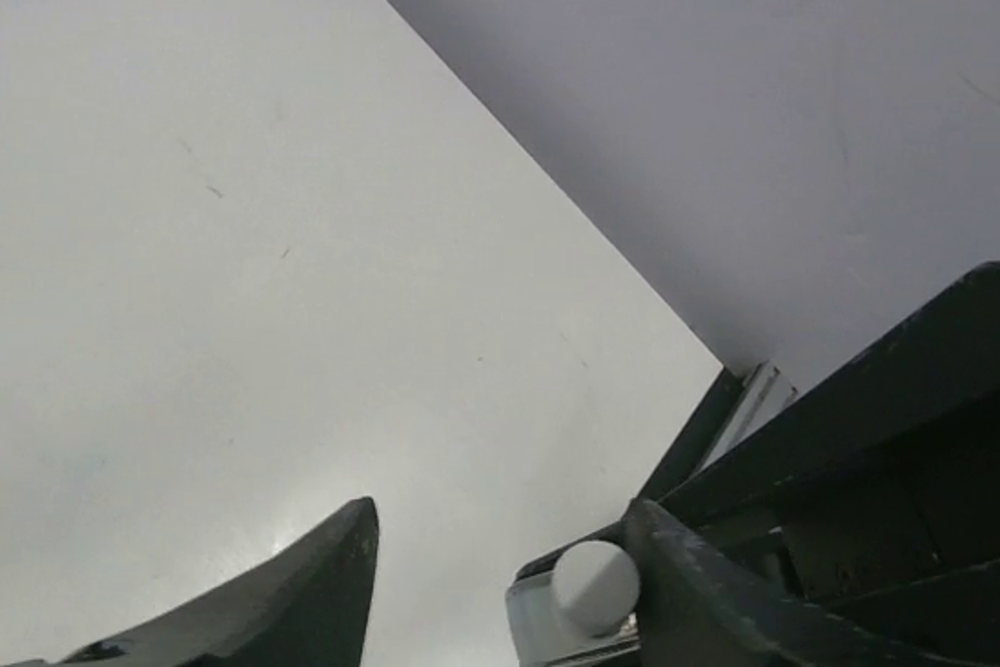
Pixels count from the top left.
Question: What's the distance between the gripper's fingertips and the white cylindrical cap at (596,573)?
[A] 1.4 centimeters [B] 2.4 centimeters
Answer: B

